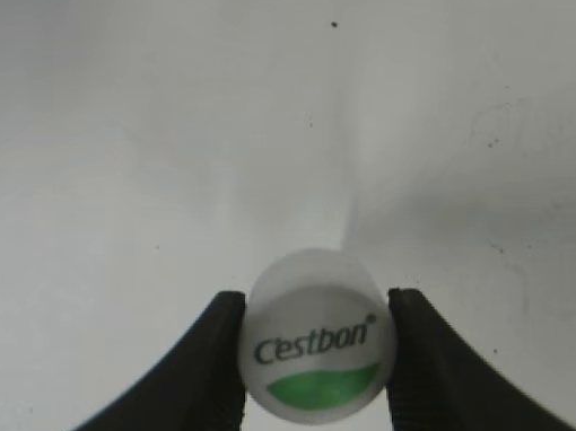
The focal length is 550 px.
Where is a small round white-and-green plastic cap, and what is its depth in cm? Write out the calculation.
Position in the image: (317, 351)
Endpoints: (243, 324), (395, 350)
Size in pixels = sqrt((395 - 243)**2 + (350 - 324)**2) = 154 px
Physical size ~ 2.8 cm
Distance from the camera = focal length * physical size / size in pixels = 550 * 2.8 / 154 = 10.0 cm
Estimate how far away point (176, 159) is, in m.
0.141
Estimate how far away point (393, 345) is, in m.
0.103
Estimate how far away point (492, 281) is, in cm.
14.4
